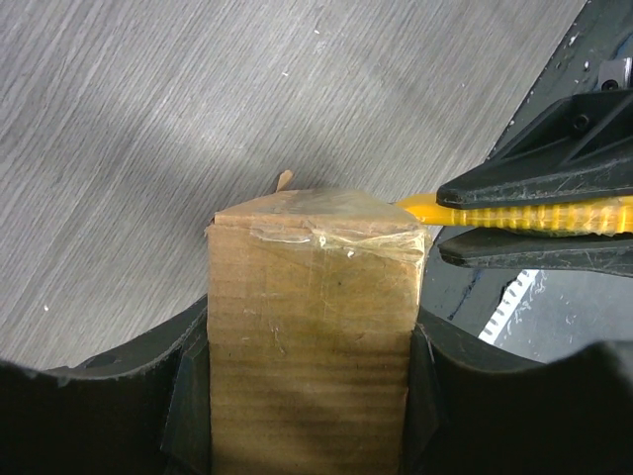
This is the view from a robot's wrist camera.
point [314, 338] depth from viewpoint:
0.092 metres
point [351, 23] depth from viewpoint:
0.257 metres
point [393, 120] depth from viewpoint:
0.284 metres
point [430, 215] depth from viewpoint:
0.137 metres
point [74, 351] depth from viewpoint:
0.239 metres
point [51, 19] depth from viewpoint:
0.199 metres
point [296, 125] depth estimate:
0.259 metres
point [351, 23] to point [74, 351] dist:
0.276 metres
